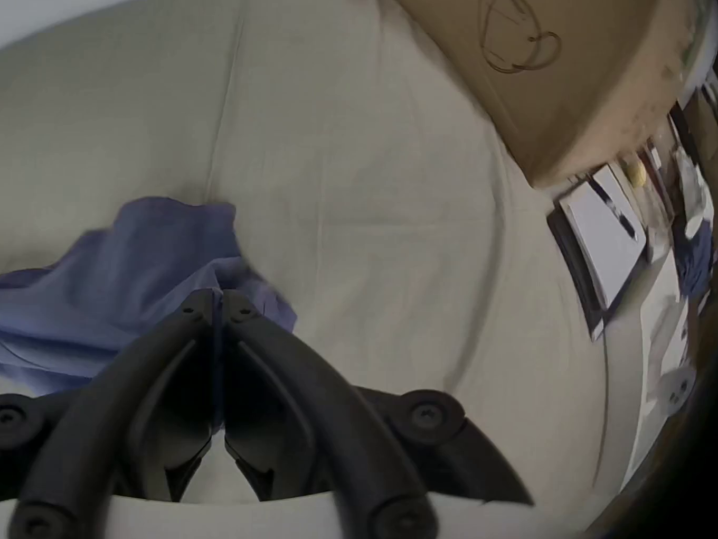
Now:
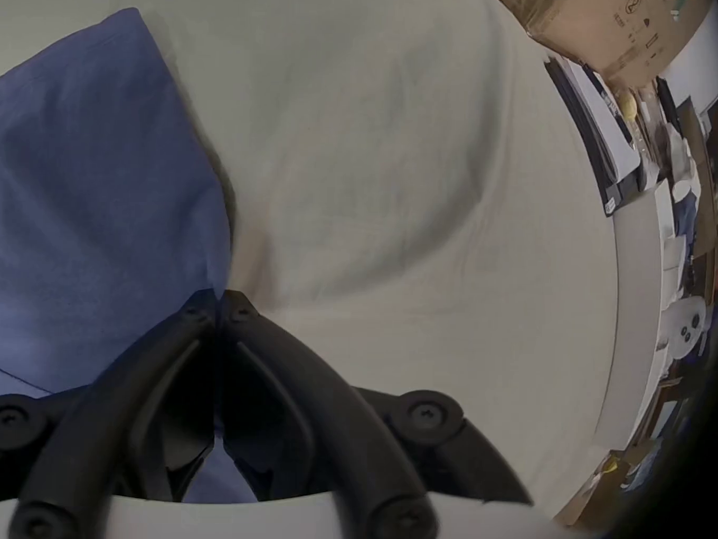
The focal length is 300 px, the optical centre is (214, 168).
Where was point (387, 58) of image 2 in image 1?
[391, 328]
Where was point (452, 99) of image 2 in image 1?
[440, 343]
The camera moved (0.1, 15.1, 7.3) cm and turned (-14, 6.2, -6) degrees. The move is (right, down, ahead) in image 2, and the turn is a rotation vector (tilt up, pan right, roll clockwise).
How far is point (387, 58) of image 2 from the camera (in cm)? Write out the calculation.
Same point in image 1: (391, 328)
Lens distortion: too large to triangulate
Depth ≈ 15.2 cm
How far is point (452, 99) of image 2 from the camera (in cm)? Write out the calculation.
Same point in image 1: (440, 343)
Lens distortion: too large to triangulate
Depth ≈ 14.3 cm
